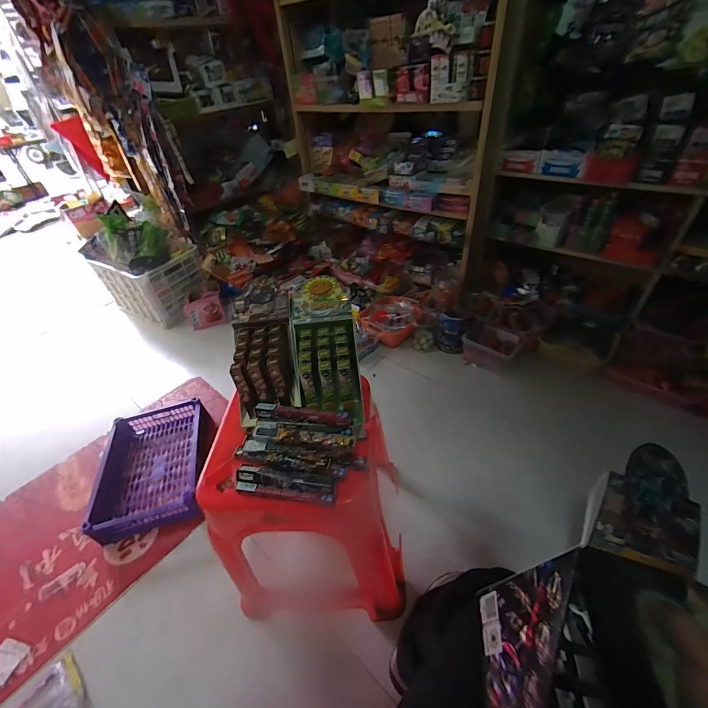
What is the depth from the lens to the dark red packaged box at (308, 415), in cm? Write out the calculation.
Edges: (254, 410), (351, 422)
Physical size across the view ≈ 15.4 cm
Size in the image = √((351 - 254)² + (422 - 410)²) = 98 px
Focal length ≈ 340 px
Depth = focal length × physical size / size in the image = 340 × 15.4 / 98 = 53.4 cm
